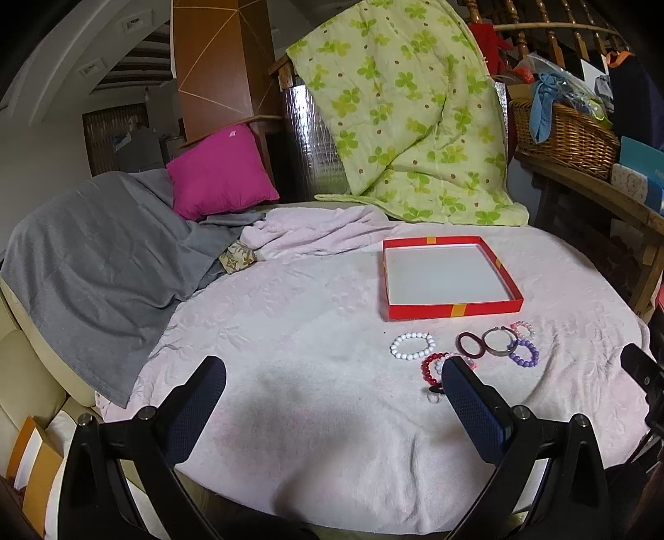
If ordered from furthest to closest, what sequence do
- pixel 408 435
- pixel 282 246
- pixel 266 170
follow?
pixel 266 170, pixel 282 246, pixel 408 435

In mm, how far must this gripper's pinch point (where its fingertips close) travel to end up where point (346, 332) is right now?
305

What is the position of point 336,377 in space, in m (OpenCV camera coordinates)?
(0.007, 0.135, 0.355)

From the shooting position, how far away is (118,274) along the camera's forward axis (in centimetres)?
49.3

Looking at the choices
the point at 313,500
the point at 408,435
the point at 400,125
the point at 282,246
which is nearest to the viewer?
the point at 313,500

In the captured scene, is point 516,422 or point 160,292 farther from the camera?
point 160,292

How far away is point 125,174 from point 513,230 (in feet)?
4.517

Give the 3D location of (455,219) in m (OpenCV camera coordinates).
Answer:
(0.420, -0.224, 0.775)

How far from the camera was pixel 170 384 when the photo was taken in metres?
0.380

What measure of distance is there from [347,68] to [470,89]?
526 mm

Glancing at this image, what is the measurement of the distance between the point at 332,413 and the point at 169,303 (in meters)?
0.543

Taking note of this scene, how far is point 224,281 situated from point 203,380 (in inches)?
25.06

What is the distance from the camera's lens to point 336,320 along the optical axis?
0.457 metres

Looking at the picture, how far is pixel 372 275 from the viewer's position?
0.564 m

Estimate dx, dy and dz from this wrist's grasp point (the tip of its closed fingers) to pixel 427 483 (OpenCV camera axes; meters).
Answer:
(0.108, 0.188, 0.077)

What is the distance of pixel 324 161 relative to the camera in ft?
3.586

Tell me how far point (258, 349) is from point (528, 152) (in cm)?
107.4

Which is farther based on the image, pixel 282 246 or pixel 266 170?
pixel 266 170

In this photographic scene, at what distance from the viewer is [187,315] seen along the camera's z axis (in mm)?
550

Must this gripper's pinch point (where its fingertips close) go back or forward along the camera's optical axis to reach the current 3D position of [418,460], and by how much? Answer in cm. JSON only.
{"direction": "forward", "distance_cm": 10.2}

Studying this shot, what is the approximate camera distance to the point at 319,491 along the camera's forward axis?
0.223m

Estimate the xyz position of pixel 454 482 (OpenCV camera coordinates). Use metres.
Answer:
(0.140, 0.224, 0.199)

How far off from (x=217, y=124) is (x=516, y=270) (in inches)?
46.83

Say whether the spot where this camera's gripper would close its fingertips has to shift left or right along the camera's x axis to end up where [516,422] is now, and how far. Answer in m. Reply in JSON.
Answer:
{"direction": "right", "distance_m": 0.058}

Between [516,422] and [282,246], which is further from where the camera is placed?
[282,246]

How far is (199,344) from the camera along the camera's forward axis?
1.498 feet

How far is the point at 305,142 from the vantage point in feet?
3.466
